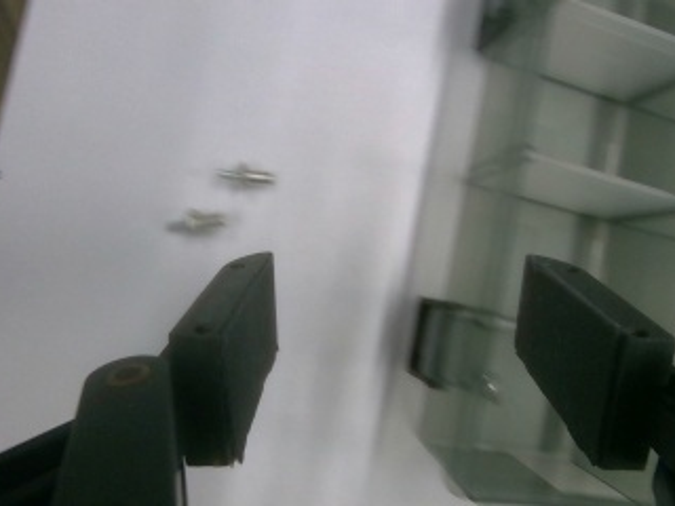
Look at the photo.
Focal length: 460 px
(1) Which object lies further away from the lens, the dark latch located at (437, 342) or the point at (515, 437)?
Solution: the point at (515, 437)
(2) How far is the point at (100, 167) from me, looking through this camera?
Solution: about 14.3 cm
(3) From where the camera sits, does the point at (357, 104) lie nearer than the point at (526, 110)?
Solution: nope
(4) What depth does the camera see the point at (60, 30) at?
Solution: about 14.1 cm
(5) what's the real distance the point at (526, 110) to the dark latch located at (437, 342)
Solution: about 7.1 cm
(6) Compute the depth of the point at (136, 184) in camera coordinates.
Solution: about 14.5 cm
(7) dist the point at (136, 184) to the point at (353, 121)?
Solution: about 7.3 cm
